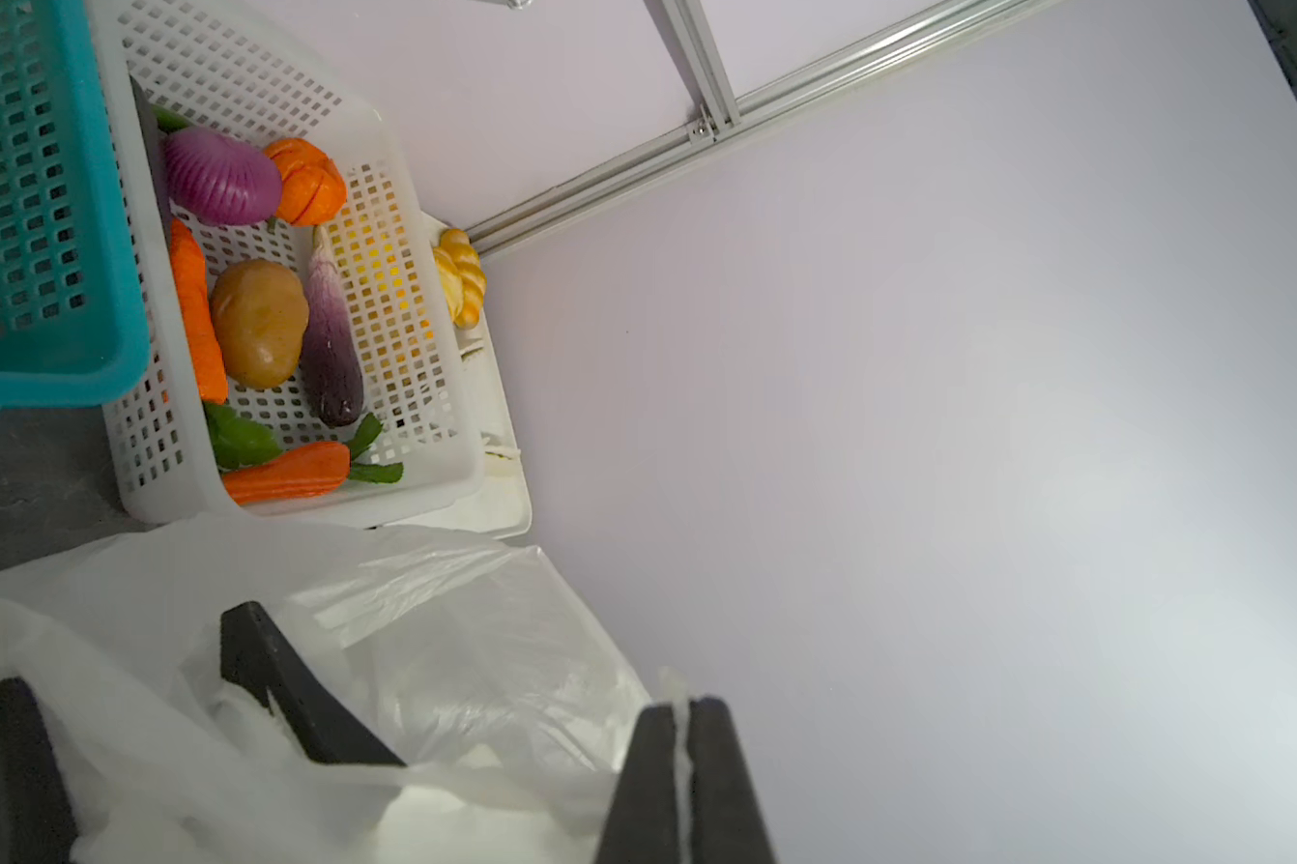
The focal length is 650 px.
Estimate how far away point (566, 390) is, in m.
0.834
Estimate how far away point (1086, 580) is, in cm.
65.5
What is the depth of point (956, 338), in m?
0.723
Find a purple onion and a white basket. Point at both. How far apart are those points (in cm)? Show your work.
Purple onion: at (222, 176), depth ≈ 44.9 cm
White basket: at (216, 63), depth ≈ 47.3 cm
Difference across the image ≈ 8.6 cm
Depth difference = 47.3 - 44.9 = 2.4 cm
Distance = √(difference across the image² + depth difference²) = √(8.6² + 2.4²) = 8.9 cm
